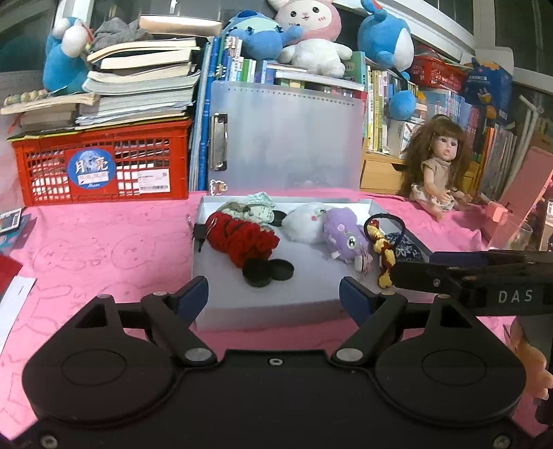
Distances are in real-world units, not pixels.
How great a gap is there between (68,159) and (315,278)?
0.460m

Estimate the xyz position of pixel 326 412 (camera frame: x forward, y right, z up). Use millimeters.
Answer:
(40, 10, -40)

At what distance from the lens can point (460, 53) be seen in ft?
2.100

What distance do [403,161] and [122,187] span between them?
622 mm

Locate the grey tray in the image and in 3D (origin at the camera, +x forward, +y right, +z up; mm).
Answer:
(221, 294), at (245, -54, -76)

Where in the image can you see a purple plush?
(341, 235)

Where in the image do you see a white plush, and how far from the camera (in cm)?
[306, 221], 34.0 cm

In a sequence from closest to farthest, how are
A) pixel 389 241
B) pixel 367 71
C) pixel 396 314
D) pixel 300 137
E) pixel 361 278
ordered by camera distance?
pixel 396 314 → pixel 361 278 → pixel 389 241 → pixel 300 137 → pixel 367 71

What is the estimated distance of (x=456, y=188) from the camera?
538mm

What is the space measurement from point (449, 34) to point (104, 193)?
114.3 cm

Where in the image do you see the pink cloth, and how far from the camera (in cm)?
[103,249], 28.1 cm

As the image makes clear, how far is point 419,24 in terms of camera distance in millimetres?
571

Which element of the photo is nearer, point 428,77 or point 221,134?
point 221,134

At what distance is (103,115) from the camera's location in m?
0.326

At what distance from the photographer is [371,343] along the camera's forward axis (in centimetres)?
6.3

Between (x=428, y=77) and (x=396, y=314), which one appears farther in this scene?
(x=428, y=77)

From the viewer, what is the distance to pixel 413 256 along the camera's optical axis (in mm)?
287

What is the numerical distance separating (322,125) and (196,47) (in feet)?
0.910

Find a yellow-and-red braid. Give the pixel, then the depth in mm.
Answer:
(382,249), 297 mm

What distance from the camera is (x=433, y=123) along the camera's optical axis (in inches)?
19.91

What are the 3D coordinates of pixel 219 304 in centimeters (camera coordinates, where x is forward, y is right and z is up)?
(23.3, -5.4, -8.3)

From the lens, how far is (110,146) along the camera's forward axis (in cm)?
36.5
